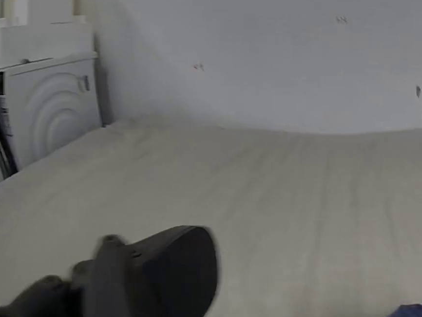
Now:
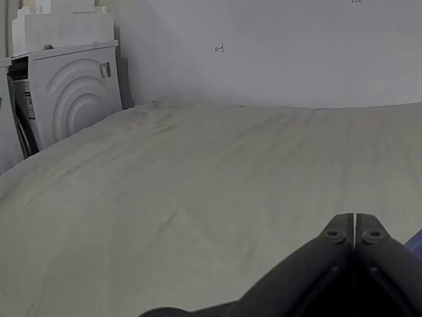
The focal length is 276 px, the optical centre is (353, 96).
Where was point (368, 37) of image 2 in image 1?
[354, 61]
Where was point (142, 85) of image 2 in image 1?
[121, 98]
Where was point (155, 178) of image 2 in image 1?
[126, 220]
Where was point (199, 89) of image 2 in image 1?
[177, 107]
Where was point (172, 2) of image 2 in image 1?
[152, 14]
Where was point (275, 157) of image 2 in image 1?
[249, 201]
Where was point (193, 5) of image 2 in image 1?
[173, 18]
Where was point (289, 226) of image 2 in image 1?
[259, 289]
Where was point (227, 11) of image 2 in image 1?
[207, 27]
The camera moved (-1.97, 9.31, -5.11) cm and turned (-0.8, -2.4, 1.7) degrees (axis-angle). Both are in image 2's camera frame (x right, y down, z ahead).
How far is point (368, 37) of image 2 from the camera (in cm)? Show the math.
Match in image 1: (354, 61)
Lens distortion: small
With the camera's turn undone = (354, 61) rotated by (0.8, 2.4, -1.7) degrees = (364, 57)
Parallax in y = 57 − 37 = 20 px
Pixels from centre = 57 − 96 = -39 px
Depth = (focal length × move down − pixels from centre × move ahead) / parallax = (276 × 9.31 − (-39) × (-5.11)) / 20 = (2569.56 − 199.29) / 20 = 2370.27 / 20 = 118.5 cm
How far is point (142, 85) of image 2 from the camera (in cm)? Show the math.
Match in image 1: (121, 98)
Lens distortion: too large to triangulate
Estimated depth ≈ 122.8 cm
